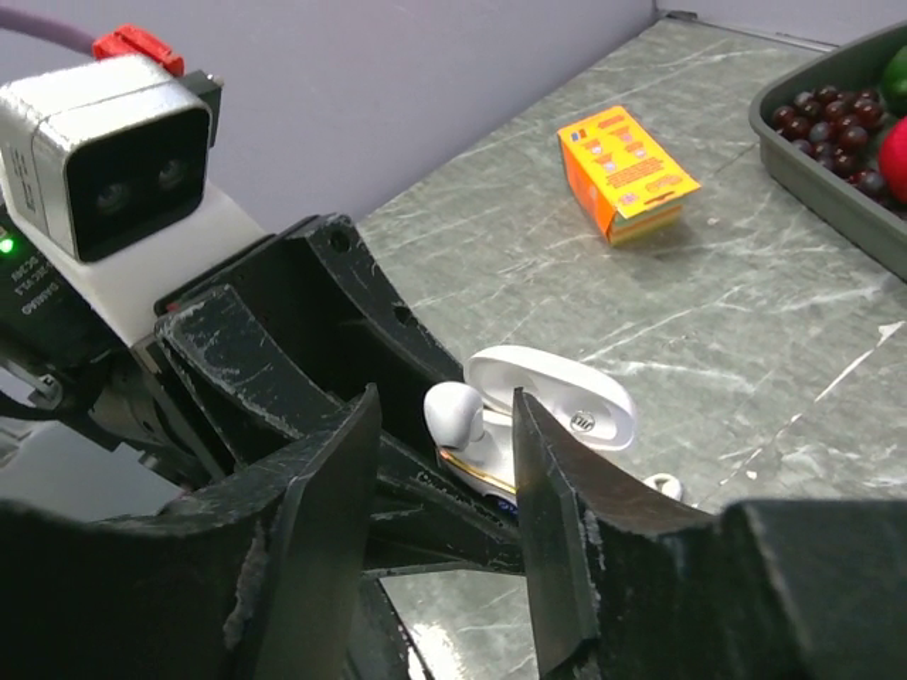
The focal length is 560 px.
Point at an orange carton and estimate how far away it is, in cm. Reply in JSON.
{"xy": [625, 180], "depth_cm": 50.3}
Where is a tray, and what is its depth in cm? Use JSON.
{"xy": [855, 67], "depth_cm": 54.2}
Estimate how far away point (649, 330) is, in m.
0.48
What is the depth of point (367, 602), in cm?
40.8
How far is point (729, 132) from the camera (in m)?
0.60
